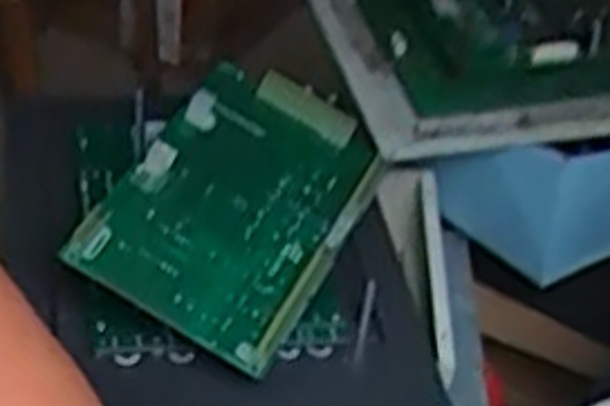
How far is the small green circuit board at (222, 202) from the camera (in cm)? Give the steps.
Edges: (304, 85), (157, 321)
Actual size ≈ 15.3 cm
Apparent size = sqrt((304 - 157)^2 + (321 - 85)^2) = 278 px
Focal length ≈ 1270 px
Depth = focal length * actual size / apparent size = 1270 * 15.3 / 278 = 69.9 cm
